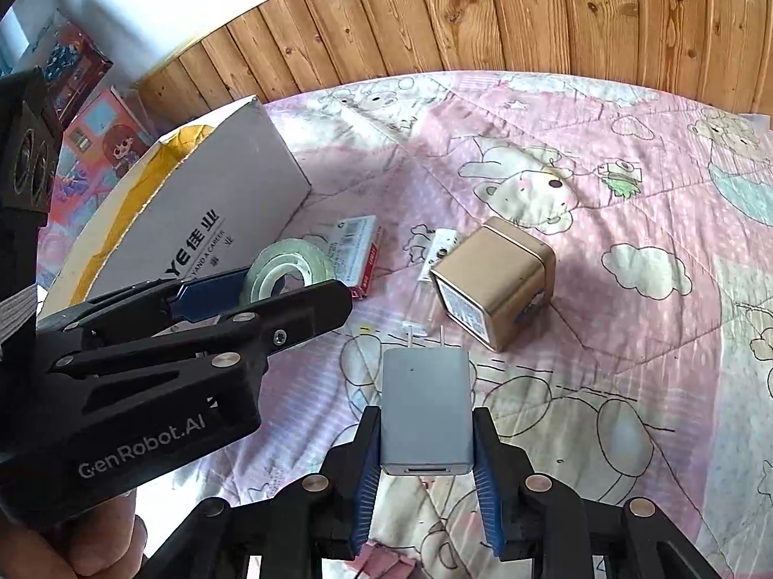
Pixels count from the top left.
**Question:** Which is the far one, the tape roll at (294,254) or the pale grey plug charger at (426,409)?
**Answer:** The tape roll is further away.

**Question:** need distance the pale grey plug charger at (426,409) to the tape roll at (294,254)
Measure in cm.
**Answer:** Just about 8.5 cm.

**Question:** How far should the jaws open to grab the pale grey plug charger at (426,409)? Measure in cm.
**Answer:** Looks like 3.0 cm.

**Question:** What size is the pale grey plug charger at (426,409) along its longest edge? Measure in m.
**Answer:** close to 0.043 m

